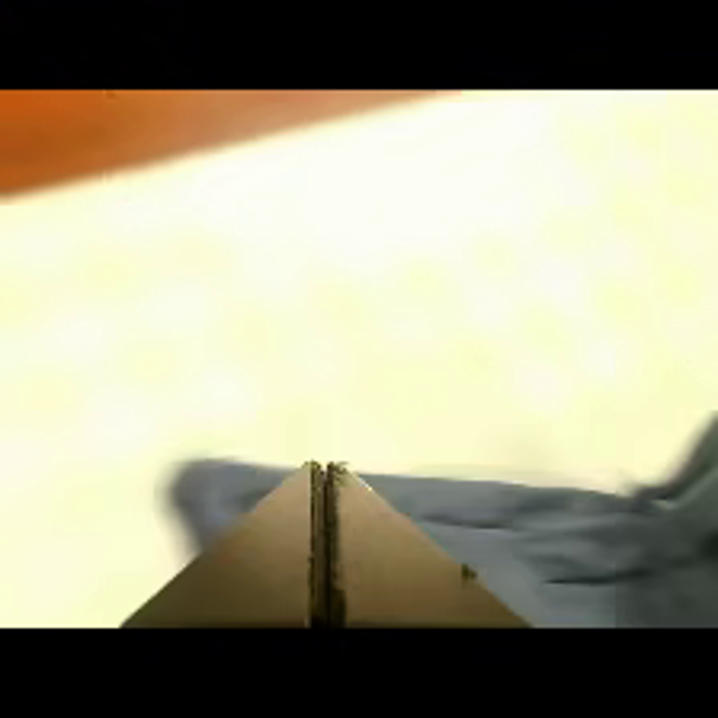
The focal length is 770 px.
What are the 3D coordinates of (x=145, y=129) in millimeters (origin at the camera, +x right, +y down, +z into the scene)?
(-144, -185, 589)

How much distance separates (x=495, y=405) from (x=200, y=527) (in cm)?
24.1

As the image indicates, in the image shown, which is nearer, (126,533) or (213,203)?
(126,533)

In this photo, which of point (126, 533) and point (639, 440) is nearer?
point (126, 533)

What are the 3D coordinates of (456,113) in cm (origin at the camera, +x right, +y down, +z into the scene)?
(11.3, -23.8, 71.1)

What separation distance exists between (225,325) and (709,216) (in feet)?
1.593

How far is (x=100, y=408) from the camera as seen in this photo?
0.515 meters

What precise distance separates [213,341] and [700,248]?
0.465 metres

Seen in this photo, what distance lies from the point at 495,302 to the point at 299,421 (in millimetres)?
199

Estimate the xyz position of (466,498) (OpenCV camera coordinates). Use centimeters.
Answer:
(9.1, 8.7, 53.0)

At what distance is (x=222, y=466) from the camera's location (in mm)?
515

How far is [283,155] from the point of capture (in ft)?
2.088

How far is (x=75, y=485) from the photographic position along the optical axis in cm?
49.2

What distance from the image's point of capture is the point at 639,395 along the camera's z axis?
0.623m

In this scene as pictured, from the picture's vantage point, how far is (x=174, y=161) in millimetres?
608

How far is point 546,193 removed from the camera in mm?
696

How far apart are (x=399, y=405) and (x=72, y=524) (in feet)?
0.787

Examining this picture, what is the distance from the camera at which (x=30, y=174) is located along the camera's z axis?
22.21 inches

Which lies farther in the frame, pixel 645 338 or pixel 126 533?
pixel 645 338

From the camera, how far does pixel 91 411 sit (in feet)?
1.684

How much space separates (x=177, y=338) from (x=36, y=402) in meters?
0.104
